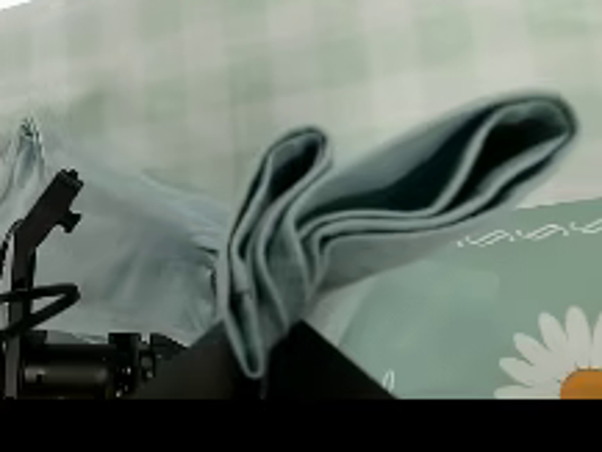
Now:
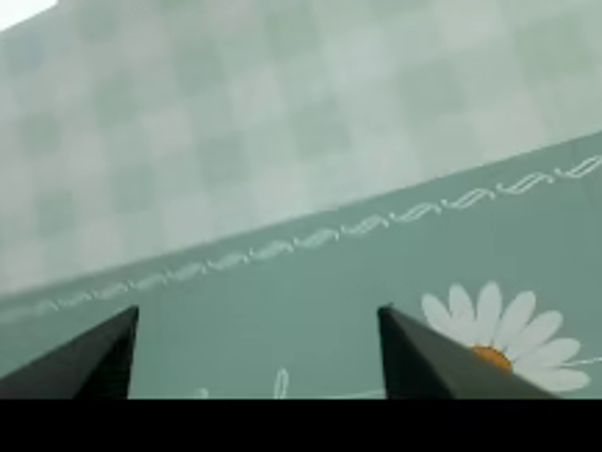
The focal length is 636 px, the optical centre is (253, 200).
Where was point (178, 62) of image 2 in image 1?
[318, 42]
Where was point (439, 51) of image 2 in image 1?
[591, 72]
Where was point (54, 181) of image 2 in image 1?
[166, 137]
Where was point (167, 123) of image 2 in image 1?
[297, 98]
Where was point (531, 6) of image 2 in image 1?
out of view
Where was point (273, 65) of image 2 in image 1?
[417, 60]
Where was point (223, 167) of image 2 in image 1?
[349, 150]
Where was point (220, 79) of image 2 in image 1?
[360, 64]
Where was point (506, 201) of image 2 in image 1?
out of view
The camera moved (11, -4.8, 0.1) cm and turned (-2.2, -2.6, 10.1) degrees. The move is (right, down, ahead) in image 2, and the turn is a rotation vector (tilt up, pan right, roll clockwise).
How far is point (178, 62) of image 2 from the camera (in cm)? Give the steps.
In image 1: (318, 42)
Lens distortion: small
With the camera's turn undone = (318, 42) rotated by (2.2, 2.6, -10.1) degrees = (317, 3)
Parallax in x = 317 - 178 = 139 px
Pixels from centre = 317 - 253 = 64 px
Depth = (focal length × move right - pixels from centre × move ahead) / parallax = (636 × 11 - 64 × 0.1) / 139 = (6996 - 6.4) / 139 = 6989.6 / 139 = 50.3 cm
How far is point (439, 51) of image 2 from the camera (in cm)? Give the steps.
In image 1: (591, 72)
Lens distortion: small
With the camera's turn undone = (591, 72) rotated by (2.2, 2.6, -10.1) degrees = (601, -19)
Parallax in x = 601 - 439 = 162 px
Pixels from centre = 601 - 253 = 348 px
Depth = (focal length × move right - pixels from centre × move ahead) / parallax = (636 × 11 - 348 × 0.1) / 162 = (6996 - 34.8) / 162 = 6961.2 / 162 = 43.0 cm
